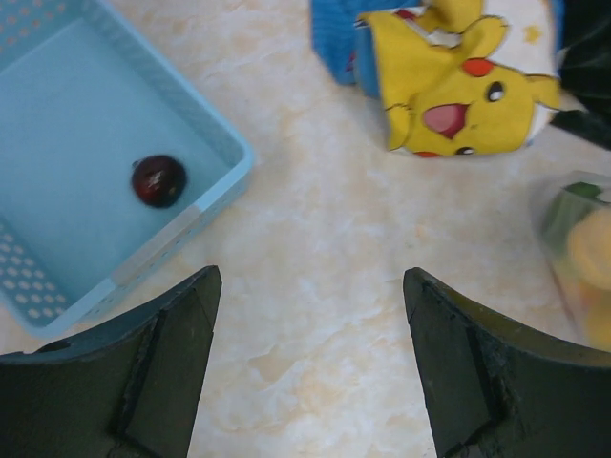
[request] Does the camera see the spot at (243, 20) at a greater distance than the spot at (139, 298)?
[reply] yes
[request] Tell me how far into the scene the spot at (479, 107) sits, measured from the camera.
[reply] Looks like 336 mm.
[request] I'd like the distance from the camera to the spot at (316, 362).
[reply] Its depth is about 344 mm.
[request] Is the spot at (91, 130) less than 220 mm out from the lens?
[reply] no
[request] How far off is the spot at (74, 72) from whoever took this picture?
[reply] 385 mm or so.
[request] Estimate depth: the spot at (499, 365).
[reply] That's 74 mm.
